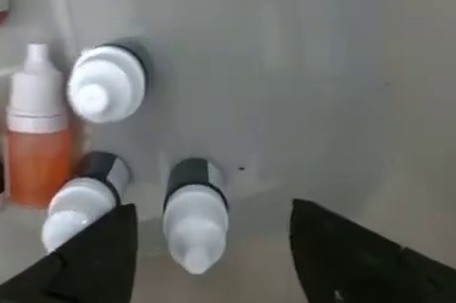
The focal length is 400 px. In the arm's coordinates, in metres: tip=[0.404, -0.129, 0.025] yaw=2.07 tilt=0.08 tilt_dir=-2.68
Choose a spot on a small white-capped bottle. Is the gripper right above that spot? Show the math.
Small white-capped bottle: pixel (196, 201)
Going straight down, the gripper lands at: (210, 211)
Error right in the picture ≈ -0.004 m
Error up in the picture ≈ 0.005 m
Picture right, in the arm's axes = (cos(yaw), sin(yaw)) = (cos(2.07), sin(2.07)) = (-0.479, 0.878)
Picture up, in the arm's axes = (-sin(yaw), cos(yaw)) = (-0.878, -0.479)
Move = error right * picture right + error up * picture up = -0.004 * (-0.479, 0.878) + 0.005 * (-0.878, -0.479) = (-0.002, -0.006) m
New position = tip + move = (0.404, -0.129) + (-0.002, -0.006) = (0.402, -0.135) m
Distance to move = sqrt((-0.002)^2 + (-0.006)^2) = 0.006 m
Lined up (within 0.02 m)? 0.006 < 0.02, so yes
